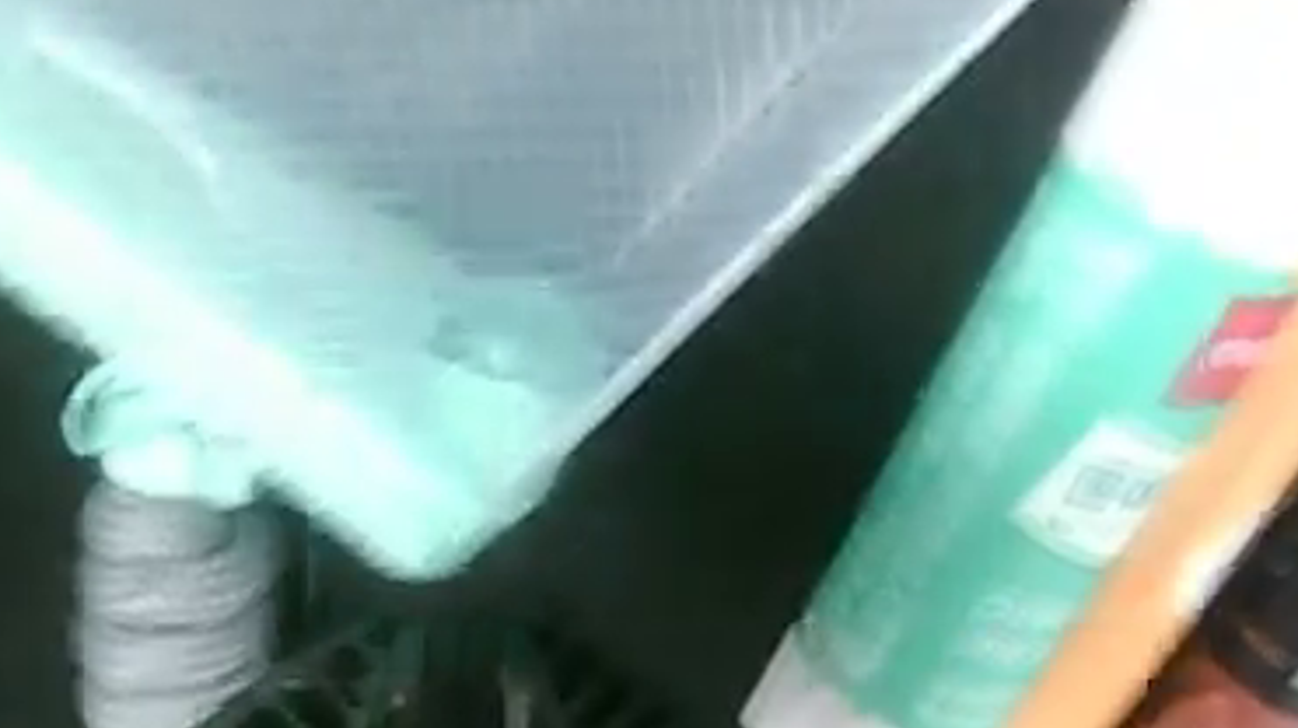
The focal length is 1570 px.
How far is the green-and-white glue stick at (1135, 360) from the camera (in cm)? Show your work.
True size ≈ 1.8 cm
Edge pixels: (995, 264), (1220, 419)
Apparent size = sqrt((1220 - 995)^2 + (419 - 264)^2) = 273 px
Distance = focal length * true size / apparent size = 1570 * 1.8 / 273 = 10.4 cm
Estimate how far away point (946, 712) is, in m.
0.12
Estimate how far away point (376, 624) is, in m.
0.13
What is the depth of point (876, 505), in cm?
12.4
